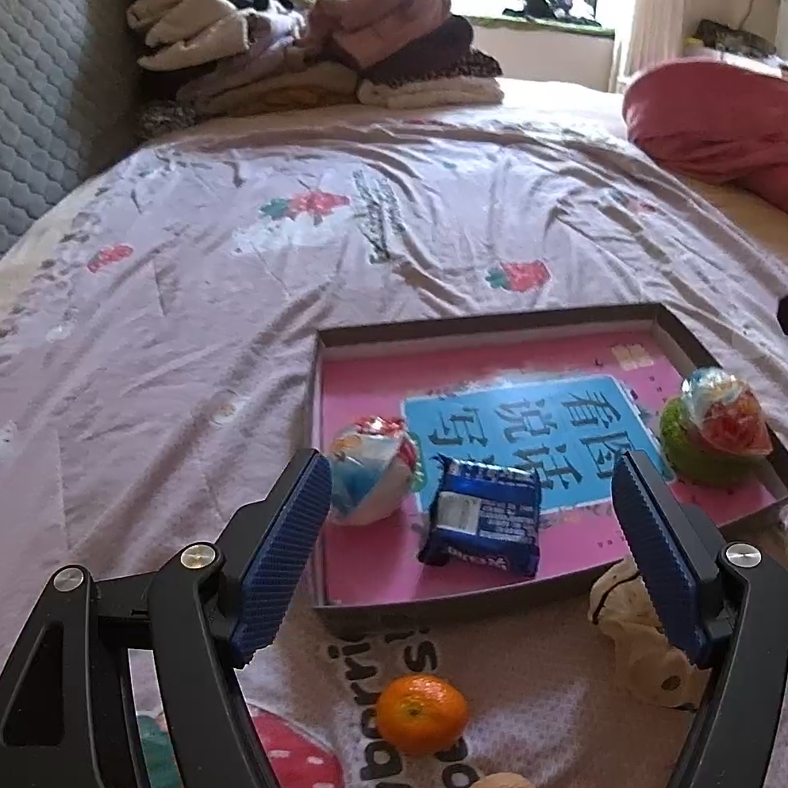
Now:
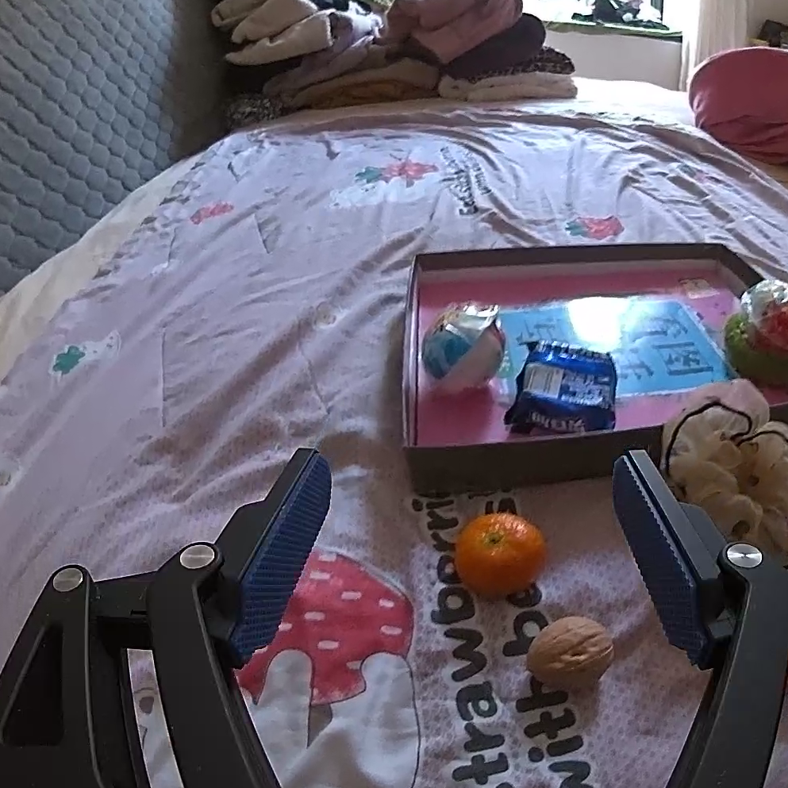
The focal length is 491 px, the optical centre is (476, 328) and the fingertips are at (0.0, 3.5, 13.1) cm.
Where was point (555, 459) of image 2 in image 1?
[473, 604]
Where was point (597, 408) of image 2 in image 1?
[518, 544]
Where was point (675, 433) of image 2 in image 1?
[604, 597]
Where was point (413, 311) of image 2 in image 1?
[317, 402]
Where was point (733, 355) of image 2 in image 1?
[670, 450]
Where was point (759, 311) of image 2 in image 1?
[701, 410]
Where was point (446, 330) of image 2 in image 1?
[348, 461]
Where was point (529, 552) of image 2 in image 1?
[451, 722]
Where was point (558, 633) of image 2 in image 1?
out of view
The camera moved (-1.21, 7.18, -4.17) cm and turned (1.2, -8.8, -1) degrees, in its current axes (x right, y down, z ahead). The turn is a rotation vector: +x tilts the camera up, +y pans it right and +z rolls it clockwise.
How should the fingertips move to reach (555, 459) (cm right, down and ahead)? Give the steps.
Match in image 1: (473, 604)
Lens distortion: too large to triangulate
Depth by eye ≈ 24.6 cm
Right of the camera ≈ 4.1 cm
Down from the camera ≈ 6.8 cm
From the fingertips = (right, down, depth) − fingertips = (4.1, 6.8, 24.6) − (0.0, 3.5, 13.1) = (4.1, 3.3, 11.5) cm
Between the fingers? no
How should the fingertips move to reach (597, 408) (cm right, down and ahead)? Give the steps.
Match in image 1: (518, 544)
Lens distortion: too large to triangulate
Depth by eye ≈ 26.7 cm
Right of the camera ≈ 6.8 cm
Down from the camera ≈ 4.5 cm
From the fingertips = (right, down, depth) − fingertips = (6.8, 4.5, 26.7) − (0.0, 3.5, 13.1) = (6.8, 1.0, 13.6) cm
Between the fingers? no
